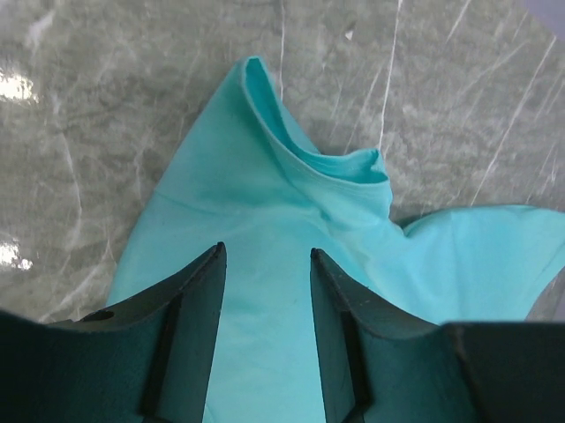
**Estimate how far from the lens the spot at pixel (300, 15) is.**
22.4 cm

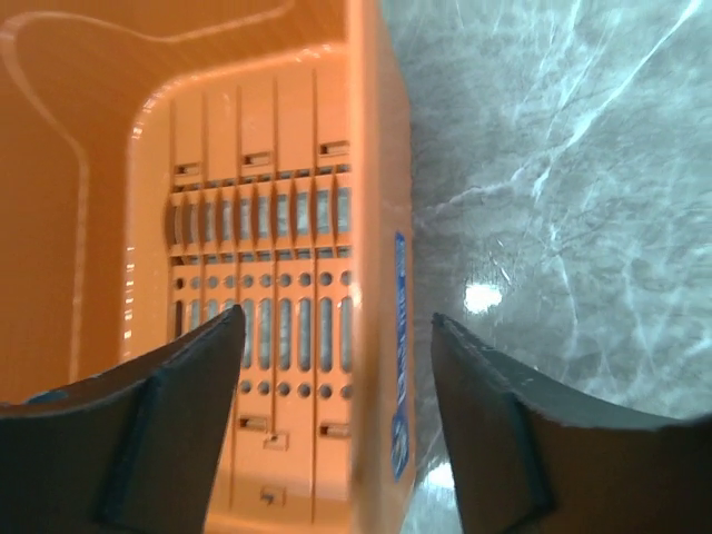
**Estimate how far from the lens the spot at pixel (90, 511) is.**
6.8 cm

